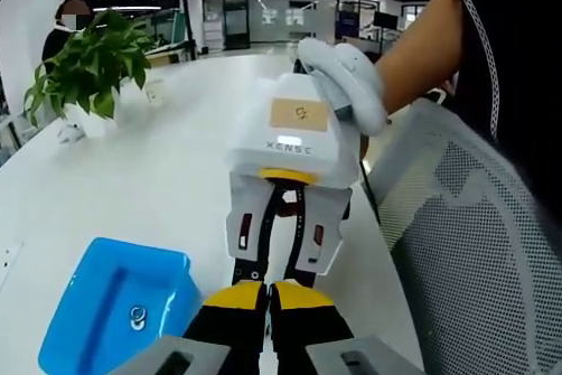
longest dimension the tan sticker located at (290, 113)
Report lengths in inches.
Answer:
1.0 inches, roughly.
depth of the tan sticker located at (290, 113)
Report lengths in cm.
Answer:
Estimated at 10.6 centimeters.
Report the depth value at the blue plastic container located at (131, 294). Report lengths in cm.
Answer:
20.1 centimeters.
